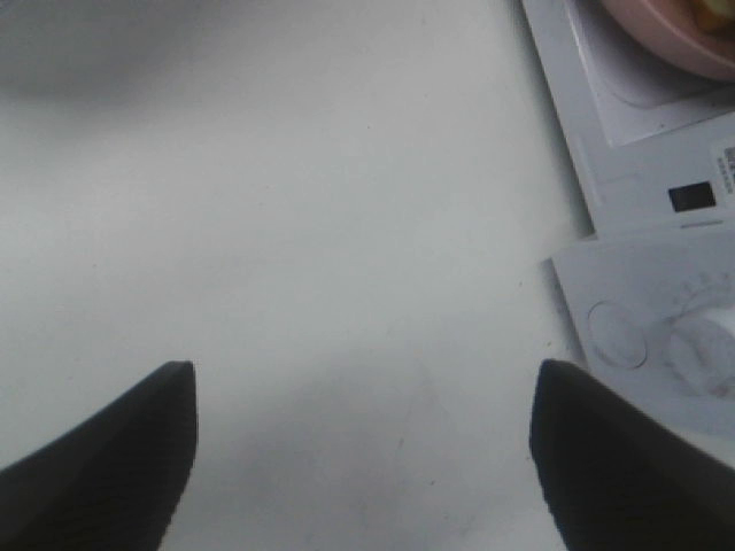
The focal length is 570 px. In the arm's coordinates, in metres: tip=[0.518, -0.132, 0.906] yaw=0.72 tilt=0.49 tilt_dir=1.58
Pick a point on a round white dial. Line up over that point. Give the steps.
Round white dial: at (712, 346)
Where the gripper would land: (245, 319)
Gap right in the picture ~ 0.160 m
Gap up in the picture ~ -0.003 m
Picture right, in the arm's axes = (cos(yaw), sin(yaw)) = (cos(0.72), sin(0.72)) = (0.752, 0.659)
Picture up, in the arm's axes = (-sin(yaw), cos(yaw)) = (-0.659, 0.752)
Move = gap right * picture right + gap up * picture up = 0.160 * (0.752, 0.659) + (-0.003) * (-0.659, 0.752) = (0.122, 0.103) m
Target = tip + move = (0.518, -0.132) + (0.122, 0.103) = (0.640, -0.029) m
Distance to move = sqrt(0.122**2 + 0.103**2) = 0.160 m
Lined up before moving (within 0.02 m)? 0.160 >= 0.02, so no
